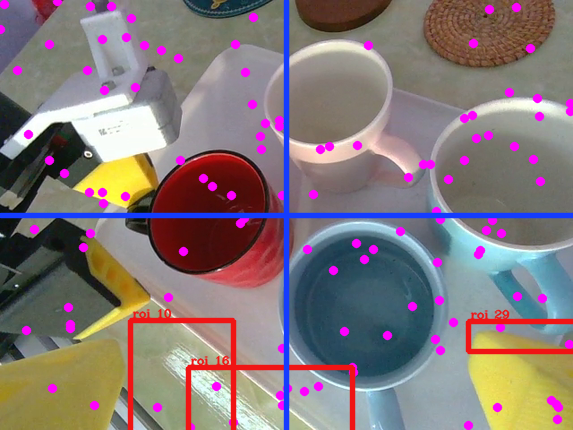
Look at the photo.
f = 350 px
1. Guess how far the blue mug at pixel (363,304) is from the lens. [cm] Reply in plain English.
The camera is 26.1 centimetres from the blue mug at pixel (363,304).
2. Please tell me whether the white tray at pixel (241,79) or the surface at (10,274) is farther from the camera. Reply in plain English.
The white tray at pixel (241,79), by depth.
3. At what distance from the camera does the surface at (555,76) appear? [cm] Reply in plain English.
28.7 centimetres from the camera.
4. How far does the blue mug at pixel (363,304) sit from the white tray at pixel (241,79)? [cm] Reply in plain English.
Somewhere around 26.6 centimetres.
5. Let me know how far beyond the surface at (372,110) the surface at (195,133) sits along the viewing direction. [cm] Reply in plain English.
Around 11.0 centimetres deeper.
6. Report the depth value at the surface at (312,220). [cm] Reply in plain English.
It's roughly 30.1 centimetres from the lens.
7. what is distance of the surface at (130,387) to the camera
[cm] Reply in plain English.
That's 29.7 centimetres.
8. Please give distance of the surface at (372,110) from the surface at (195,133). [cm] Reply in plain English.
Close to 19.6 centimetres.
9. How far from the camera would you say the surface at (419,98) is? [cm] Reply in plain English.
Roughly 31.1 centimetres from the viewpoint.
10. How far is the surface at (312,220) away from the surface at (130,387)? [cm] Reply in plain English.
21.2 centimetres
